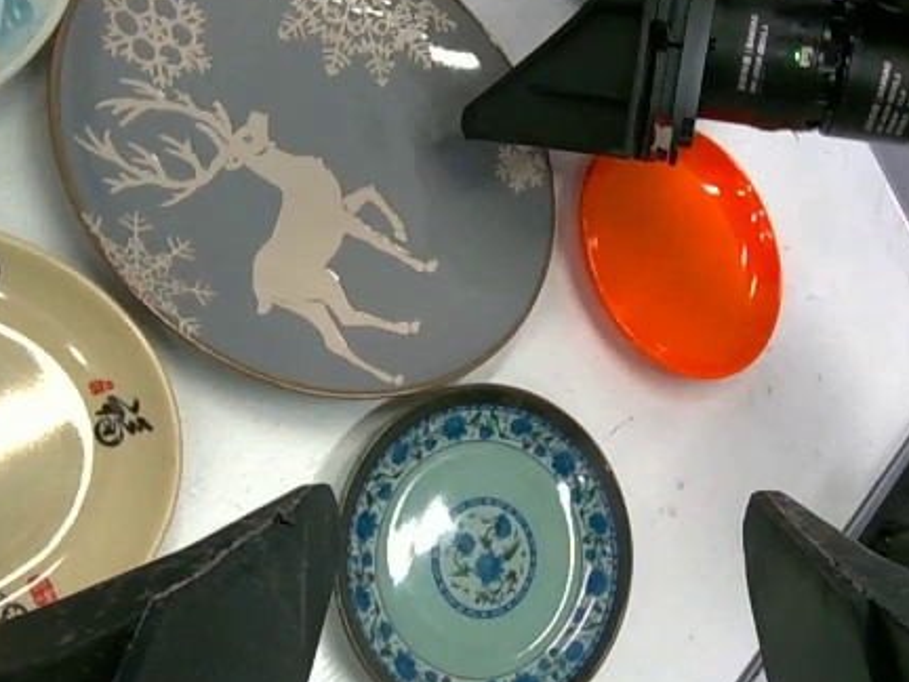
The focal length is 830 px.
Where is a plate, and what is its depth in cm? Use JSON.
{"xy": [261, 78], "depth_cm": 34.9}
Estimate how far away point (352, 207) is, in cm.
36.6
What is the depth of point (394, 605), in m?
0.345
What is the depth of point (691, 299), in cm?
47.5
